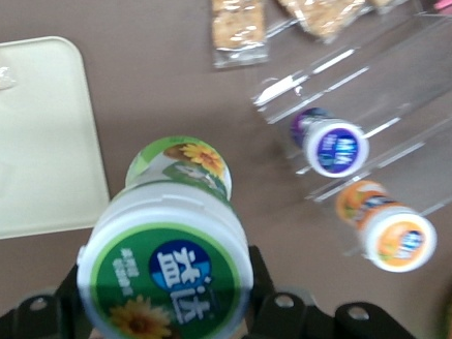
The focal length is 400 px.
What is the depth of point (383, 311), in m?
0.100
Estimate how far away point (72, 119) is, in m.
0.536
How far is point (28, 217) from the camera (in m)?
0.567
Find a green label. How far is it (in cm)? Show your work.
Location: (167, 289)
Opposite edges: (92, 286), (239, 286)
Size in pixels = 239 − 92 = 147 px
Physical size ≈ 4.4 cm
Depth = focal length × physical size ÷ size in pixels = 400 × 4.4 ÷ 147 = 12.0 cm
